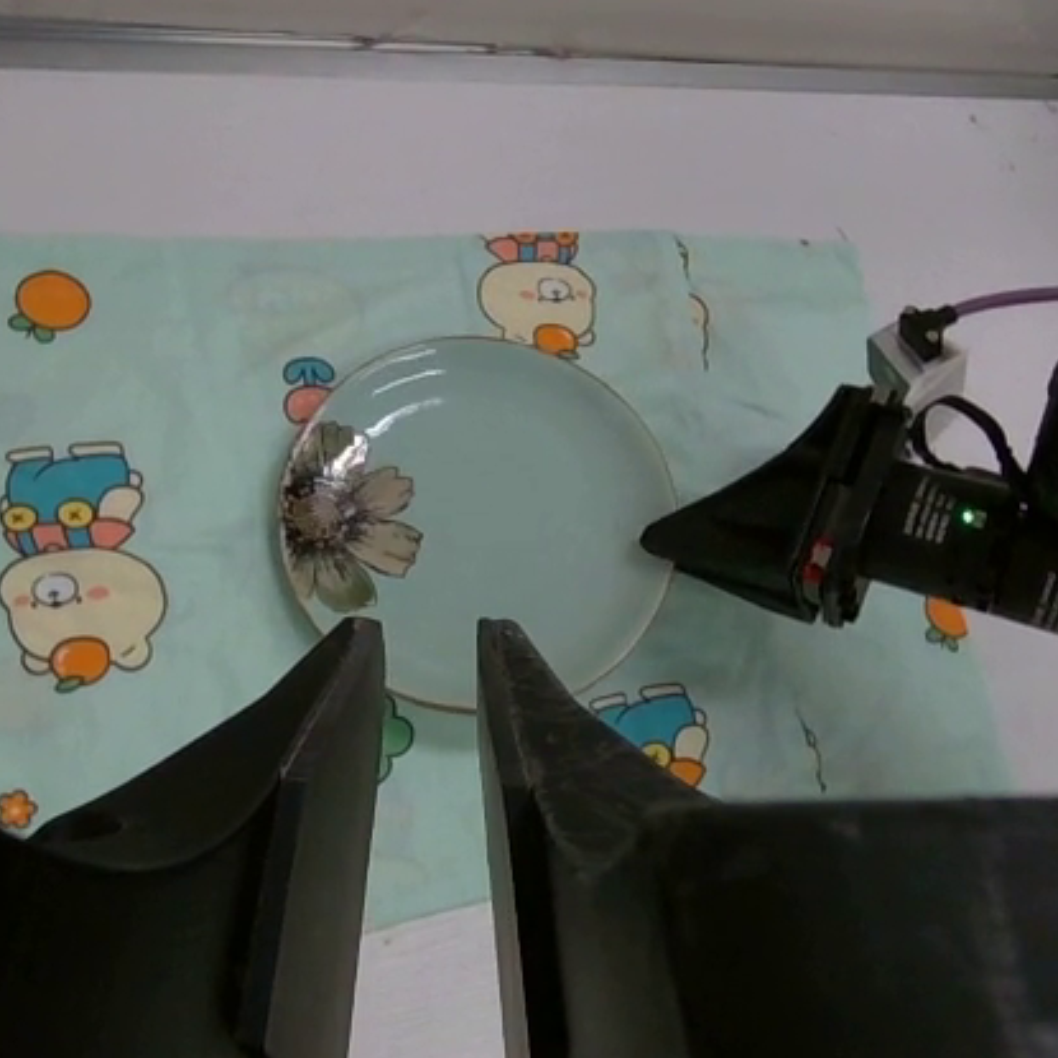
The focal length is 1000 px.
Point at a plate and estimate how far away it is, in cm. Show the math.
Pixel: (480, 526)
Opposite edges: (335, 385), (623, 656)
Size in the image = √((623 - 335)² + (656 - 385)²) = 395 px
Real size ≈ 20.6 cm
Distance = focal length · real size / size in the image = 1000 · 20.6 / 395 = 52.2 cm
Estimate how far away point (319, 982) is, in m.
0.094
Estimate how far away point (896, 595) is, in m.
0.577
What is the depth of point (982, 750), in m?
0.559
